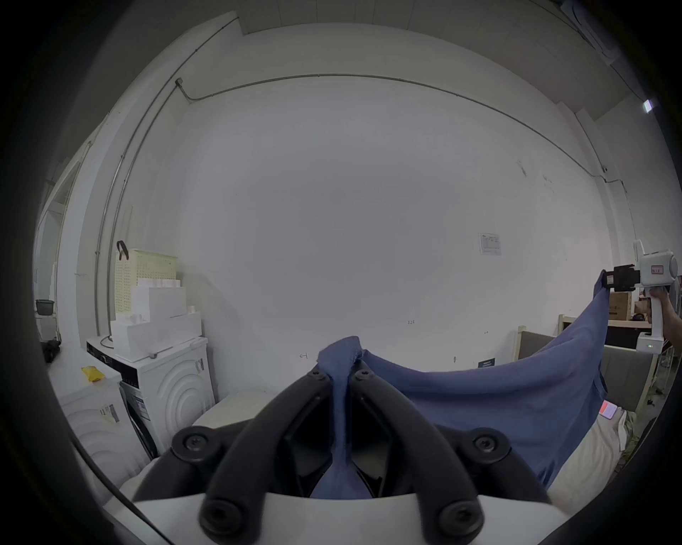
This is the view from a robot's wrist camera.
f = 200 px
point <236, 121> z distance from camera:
1.22 m.
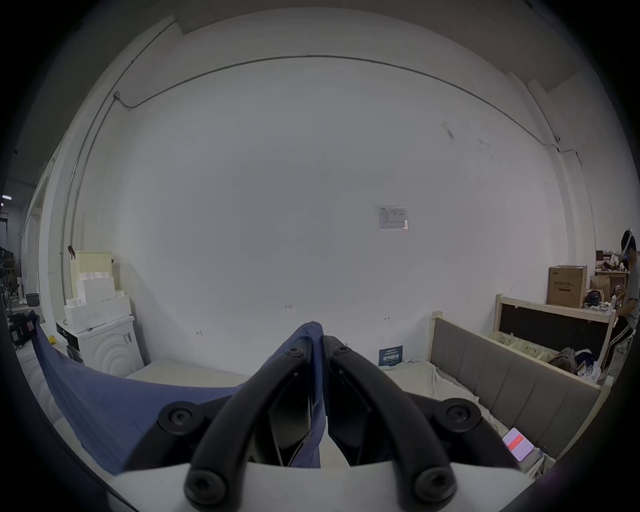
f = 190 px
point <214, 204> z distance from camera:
1.08 m.
